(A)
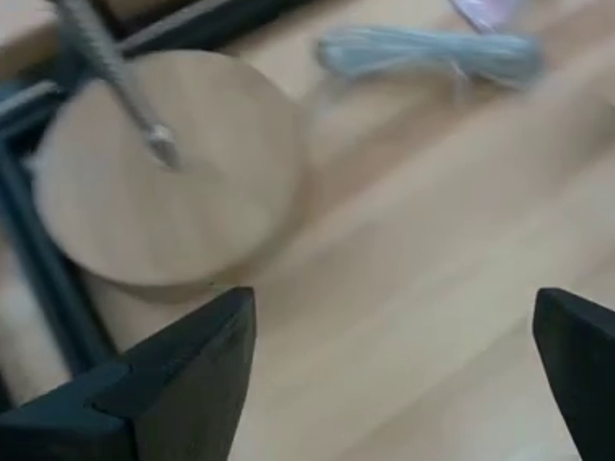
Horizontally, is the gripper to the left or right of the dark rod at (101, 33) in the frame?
Right.
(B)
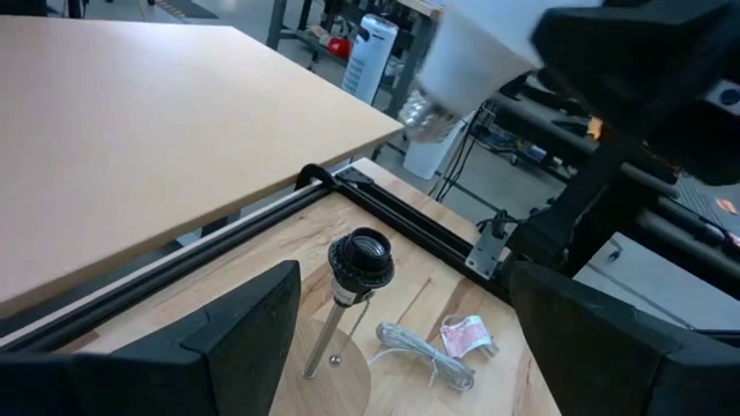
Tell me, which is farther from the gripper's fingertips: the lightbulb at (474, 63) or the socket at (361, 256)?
The socket.
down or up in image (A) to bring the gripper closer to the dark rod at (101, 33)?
Up.
